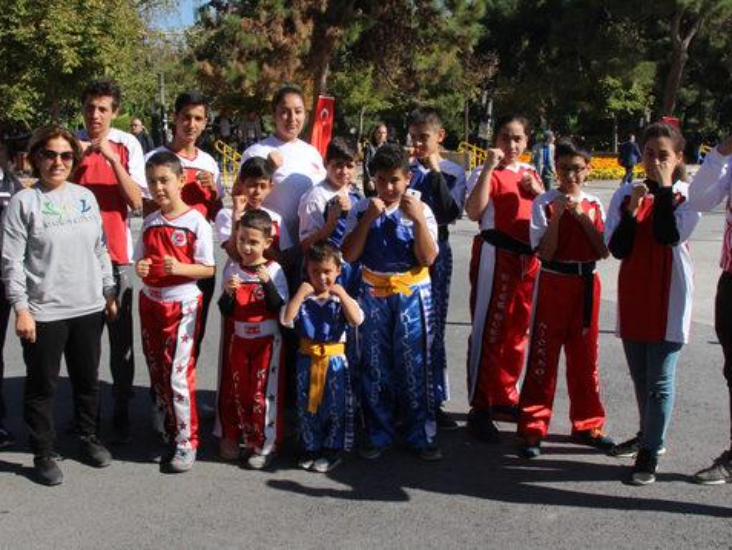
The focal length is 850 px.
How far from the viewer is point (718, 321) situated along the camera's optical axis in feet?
13.0

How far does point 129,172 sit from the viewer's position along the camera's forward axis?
15.9 feet

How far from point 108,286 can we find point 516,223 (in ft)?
7.30

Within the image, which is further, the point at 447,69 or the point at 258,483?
the point at 447,69

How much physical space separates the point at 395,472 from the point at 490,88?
1491 inches

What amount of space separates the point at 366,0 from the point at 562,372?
20190mm

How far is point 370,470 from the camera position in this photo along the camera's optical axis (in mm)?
4355

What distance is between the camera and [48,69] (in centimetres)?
2010

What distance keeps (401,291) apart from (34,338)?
5.93 ft

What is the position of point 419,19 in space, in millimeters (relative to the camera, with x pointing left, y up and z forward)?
(-1592, 7574, 25251)

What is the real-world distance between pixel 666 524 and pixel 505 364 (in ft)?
4.63

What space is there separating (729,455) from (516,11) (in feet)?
114

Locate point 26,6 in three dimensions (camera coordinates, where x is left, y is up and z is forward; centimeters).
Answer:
(776, 613, 1949)

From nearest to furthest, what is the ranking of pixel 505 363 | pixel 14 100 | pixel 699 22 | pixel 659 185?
pixel 659 185, pixel 505 363, pixel 14 100, pixel 699 22

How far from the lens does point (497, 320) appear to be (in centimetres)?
482

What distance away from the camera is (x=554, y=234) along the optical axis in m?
4.34

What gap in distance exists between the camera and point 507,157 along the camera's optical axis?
481cm

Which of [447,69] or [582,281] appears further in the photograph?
[447,69]

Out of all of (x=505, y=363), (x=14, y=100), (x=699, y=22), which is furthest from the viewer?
(x=699, y=22)

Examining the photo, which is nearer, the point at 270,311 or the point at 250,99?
the point at 270,311

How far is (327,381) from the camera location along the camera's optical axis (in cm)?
437

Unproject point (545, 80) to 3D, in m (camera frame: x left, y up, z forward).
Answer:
(-7.40, 8.00, 35.10)

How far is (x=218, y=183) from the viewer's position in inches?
198
